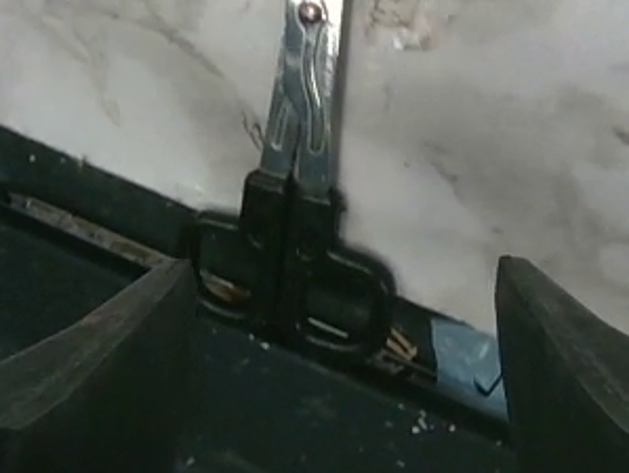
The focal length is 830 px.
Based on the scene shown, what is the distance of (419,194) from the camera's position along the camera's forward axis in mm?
200

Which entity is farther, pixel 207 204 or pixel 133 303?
pixel 207 204

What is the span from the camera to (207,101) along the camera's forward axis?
212 mm

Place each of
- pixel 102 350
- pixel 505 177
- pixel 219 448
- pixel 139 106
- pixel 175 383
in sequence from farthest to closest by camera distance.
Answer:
1. pixel 219 448
2. pixel 139 106
3. pixel 505 177
4. pixel 175 383
5. pixel 102 350

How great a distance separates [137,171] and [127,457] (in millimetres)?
129

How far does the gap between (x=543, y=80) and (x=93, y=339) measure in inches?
4.50

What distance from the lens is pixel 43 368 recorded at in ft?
0.33

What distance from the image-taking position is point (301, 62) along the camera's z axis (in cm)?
19.7

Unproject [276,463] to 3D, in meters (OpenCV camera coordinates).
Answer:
(-0.011, 0.068, 0.255)

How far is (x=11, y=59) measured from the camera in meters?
0.23

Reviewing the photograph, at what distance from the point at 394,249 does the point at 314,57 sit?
0.05 metres

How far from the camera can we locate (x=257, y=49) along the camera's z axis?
20.1cm

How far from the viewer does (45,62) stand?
22.7 cm

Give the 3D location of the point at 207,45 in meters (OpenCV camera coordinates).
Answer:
(-0.027, -0.048, 0.206)

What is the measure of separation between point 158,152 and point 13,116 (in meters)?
0.05

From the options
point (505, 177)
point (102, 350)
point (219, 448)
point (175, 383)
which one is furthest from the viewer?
point (219, 448)

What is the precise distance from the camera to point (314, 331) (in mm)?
229

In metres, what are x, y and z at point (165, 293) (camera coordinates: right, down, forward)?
(-0.023, 0.008, 0.129)

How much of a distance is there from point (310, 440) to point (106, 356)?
15.2cm

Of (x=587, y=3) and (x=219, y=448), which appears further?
(x=219, y=448)

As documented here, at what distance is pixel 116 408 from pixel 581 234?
0.12 m

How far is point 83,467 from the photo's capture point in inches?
3.79

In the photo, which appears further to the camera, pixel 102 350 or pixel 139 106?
pixel 139 106
